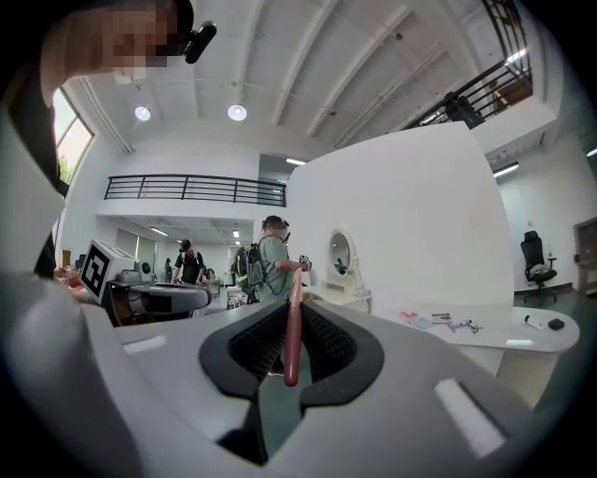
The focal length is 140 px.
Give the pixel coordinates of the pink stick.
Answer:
(291,327)

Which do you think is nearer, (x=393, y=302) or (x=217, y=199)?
(x=393, y=302)

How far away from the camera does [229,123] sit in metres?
3.958

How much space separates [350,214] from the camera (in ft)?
5.645

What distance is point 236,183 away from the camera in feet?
12.138

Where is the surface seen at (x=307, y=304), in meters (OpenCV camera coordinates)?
(0.007, 0.056, 0.106)

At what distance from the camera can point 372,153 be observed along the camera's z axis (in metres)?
1.358

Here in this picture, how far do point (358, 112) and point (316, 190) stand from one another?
164.04 inches

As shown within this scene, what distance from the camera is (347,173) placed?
176.1cm

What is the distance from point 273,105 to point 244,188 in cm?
305.8

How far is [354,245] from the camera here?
1624mm

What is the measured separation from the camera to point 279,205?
4015 mm

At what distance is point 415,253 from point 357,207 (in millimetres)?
838

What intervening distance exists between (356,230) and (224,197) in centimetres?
347.9

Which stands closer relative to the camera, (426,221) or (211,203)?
(426,221)

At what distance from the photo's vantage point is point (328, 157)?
2.158 m

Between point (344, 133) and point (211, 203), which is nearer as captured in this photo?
point (211, 203)

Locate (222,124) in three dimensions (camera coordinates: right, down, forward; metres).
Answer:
(-2.679, -3.876, 3.828)
